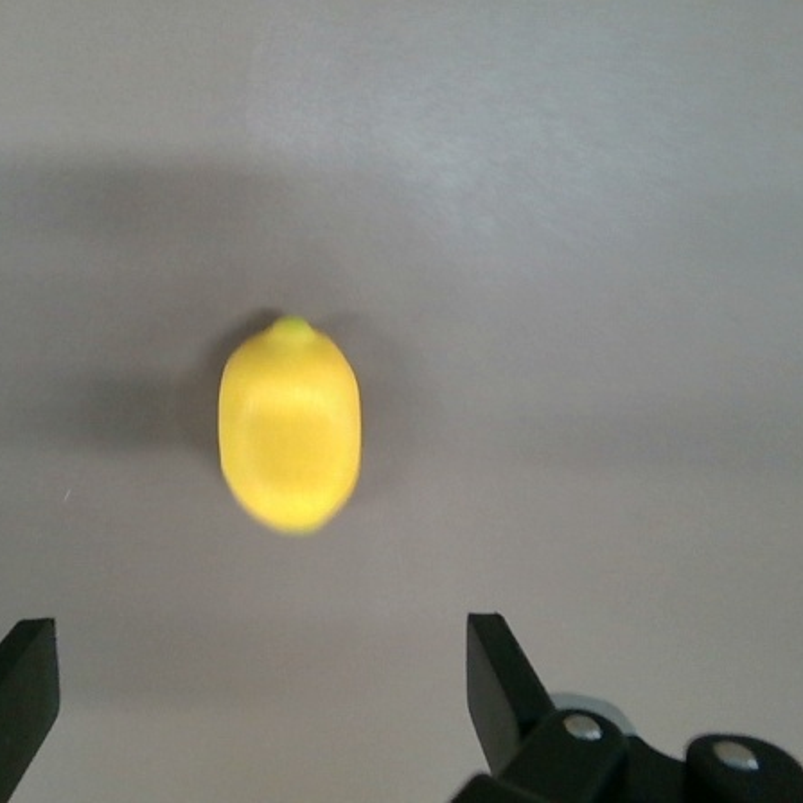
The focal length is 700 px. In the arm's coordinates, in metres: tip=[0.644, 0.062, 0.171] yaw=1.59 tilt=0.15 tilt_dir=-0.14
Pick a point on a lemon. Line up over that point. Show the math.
Lemon: pixel (291, 430)
Going straight down, the gripper lands at: (283, 459)
Error right in the picture ≈ 0.003 m
Error up in the picture ≈ 0.012 m
Picture right, in the arm's axes = (cos(yaw), sin(yaw)) = (cos(1.59), sin(1.59)) = (-0.019, 1.000)
Picture up, in the arm's axes = (-sin(yaw), cos(yaw)) = (-1.000, -0.019)
Move = error right × picture right + error up × picture up = 0.003 × (-0.019, 1.000) + 0.012 × (-1.000, -0.019) = (-0.012, 0.003) m
New position = tip + move = (0.644, 0.062) + (-0.012, 0.003) = (0.632, 0.065) m
Length of the move = √((-0.012)² + 0.003²) = 0.012 m
Lined up before the move (within 0.02 m)? 0.012 < 0.02, so yes
